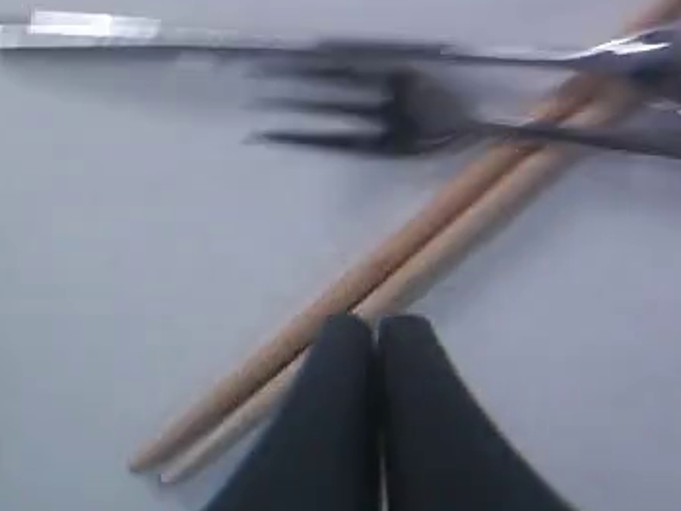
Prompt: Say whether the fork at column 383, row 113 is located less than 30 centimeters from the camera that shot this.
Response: yes

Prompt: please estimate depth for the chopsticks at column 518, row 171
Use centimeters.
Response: 24.0 centimeters

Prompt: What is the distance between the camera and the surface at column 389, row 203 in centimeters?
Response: 24.6 centimeters

